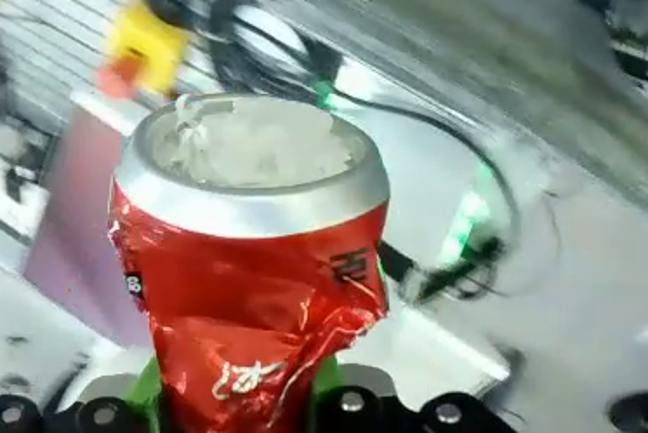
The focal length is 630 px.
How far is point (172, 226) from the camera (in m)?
0.105
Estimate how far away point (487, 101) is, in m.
0.246
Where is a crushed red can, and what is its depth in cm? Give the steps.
Location: (247, 310)
Edge pixels: (150, 320), (377, 320)
Apparent size = 377 - 150 = 227 px
True size: about 4.2 cm
Distance = focal length * true size / apparent size = 630 * 4.2 / 227 = 11.7 cm
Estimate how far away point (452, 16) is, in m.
0.271
